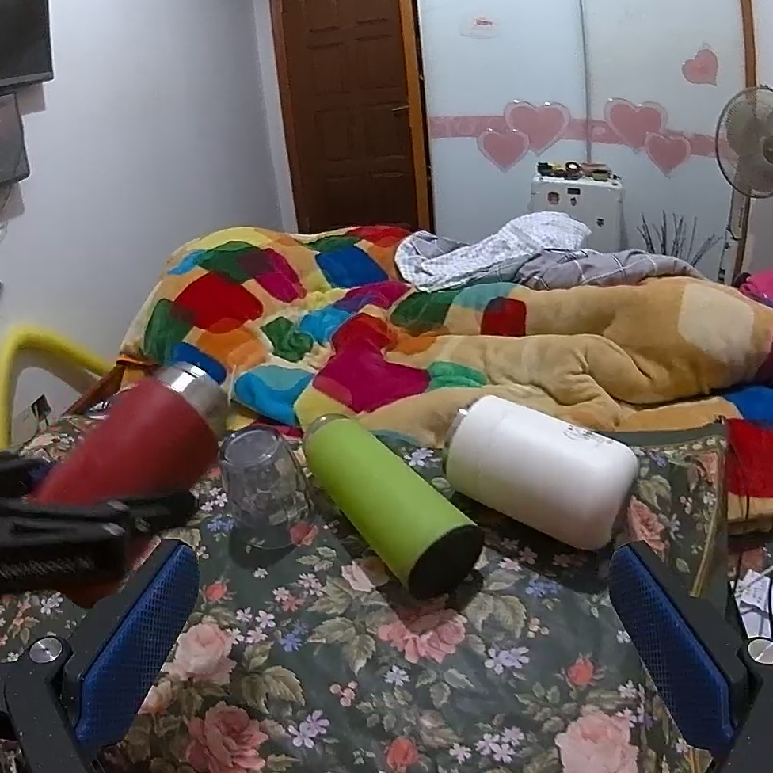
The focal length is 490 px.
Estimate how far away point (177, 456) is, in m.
0.20
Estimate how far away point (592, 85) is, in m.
1.64
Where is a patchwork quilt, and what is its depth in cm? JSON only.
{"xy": [310, 327], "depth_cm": 94.3}
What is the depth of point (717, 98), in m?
1.48
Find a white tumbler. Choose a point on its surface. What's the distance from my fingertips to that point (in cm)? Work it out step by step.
Where the fingertips would meet: at (402, 544), depth ~ 12.9 cm
White tumbler: at (565, 481), depth ~ 31.8 cm
Ahead = object depth - fingertip depth = 31.8 - 12.9 = 18.9 cm
Right of the fingertips ~ 11.2 cm
Down from the fingertips ~ 1.2 cm
Total distance = sqrt(ahead**2 + right**2 + down**2) = sqrt(18.9**2 + 11.2**2 + 1.2**2) = 22.0 cm
